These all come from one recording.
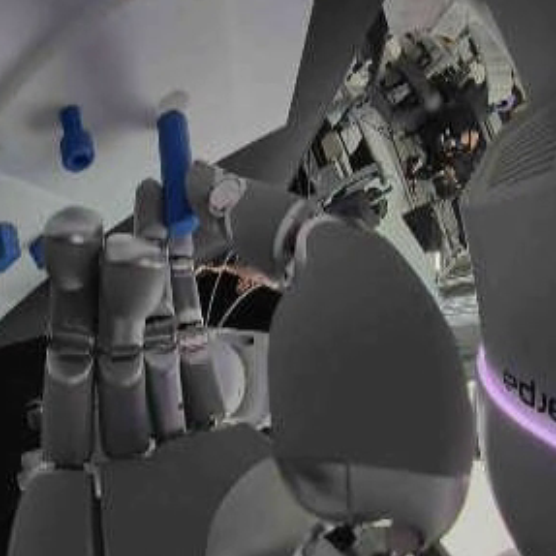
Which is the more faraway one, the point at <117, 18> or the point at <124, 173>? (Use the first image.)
the point at <124, 173>

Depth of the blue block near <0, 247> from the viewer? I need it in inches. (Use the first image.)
approx. 3.4 inches

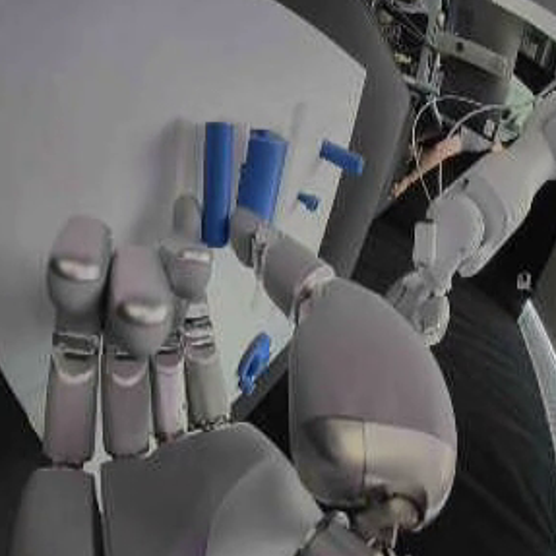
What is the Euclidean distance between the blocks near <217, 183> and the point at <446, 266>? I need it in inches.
approx. 14.1 inches

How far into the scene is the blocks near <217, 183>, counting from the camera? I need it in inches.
approx. 4.9 inches

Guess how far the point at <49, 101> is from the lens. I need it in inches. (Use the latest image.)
approx. 2.4 inches

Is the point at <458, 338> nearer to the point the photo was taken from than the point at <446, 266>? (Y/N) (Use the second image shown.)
N

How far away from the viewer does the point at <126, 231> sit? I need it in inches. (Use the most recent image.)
approx. 4.5 inches

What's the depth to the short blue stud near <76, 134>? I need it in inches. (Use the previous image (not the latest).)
approx. 2.8 inches

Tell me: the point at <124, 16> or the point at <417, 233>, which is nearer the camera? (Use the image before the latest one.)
the point at <124, 16>

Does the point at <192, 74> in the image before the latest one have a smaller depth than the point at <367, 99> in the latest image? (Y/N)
Y

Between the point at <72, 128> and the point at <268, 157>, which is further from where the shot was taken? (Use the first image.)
the point at <268, 157>

